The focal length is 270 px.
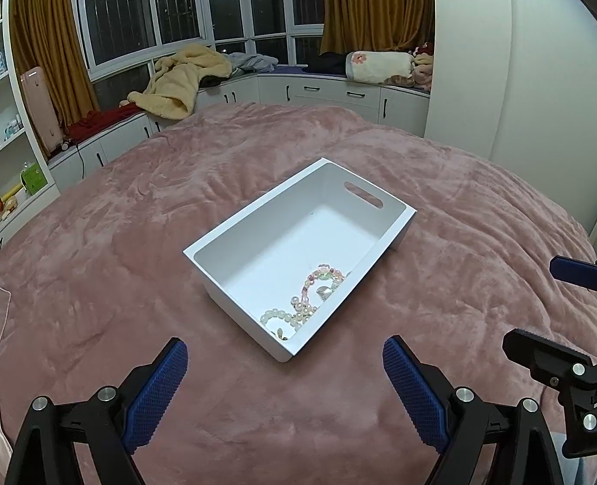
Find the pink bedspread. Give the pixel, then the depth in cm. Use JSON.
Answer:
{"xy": [150, 211], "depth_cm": 51.5}

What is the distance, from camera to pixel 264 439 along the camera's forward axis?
245 millimetres

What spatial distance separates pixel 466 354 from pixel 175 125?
4.243 feet

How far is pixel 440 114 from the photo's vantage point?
1110 millimetres

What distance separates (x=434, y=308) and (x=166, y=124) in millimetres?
1757

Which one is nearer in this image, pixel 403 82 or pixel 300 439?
pixel 300 439

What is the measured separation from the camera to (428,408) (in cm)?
6.7

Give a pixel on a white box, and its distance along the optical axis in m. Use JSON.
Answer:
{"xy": [246, 229], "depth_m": 0.368}

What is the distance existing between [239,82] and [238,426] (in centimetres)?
220.5

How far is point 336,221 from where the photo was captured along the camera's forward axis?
0.495 meters

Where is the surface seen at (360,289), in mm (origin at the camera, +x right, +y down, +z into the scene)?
(95, 69, 390)

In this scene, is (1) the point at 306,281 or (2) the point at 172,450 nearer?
(2) the point at 172,450

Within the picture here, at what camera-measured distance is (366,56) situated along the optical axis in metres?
1.393

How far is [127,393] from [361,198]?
0.437 m

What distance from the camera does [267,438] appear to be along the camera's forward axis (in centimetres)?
24.7

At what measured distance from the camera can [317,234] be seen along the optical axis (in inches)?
18.48

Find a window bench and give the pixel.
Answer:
(323, 86)

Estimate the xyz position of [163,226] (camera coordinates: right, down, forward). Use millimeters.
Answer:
(-260, -35, 466)

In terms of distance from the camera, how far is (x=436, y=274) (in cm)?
40.6

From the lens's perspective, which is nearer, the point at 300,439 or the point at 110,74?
the point at 300,439
